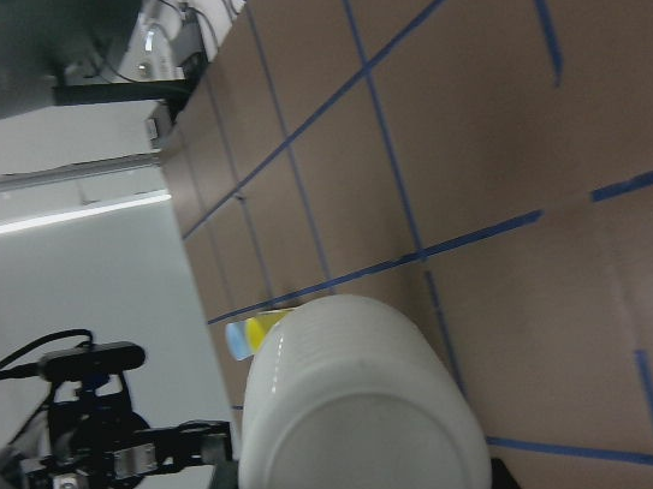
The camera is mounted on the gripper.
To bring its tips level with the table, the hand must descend 37.4 cm.
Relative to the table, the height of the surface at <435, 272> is 0.0 cm.
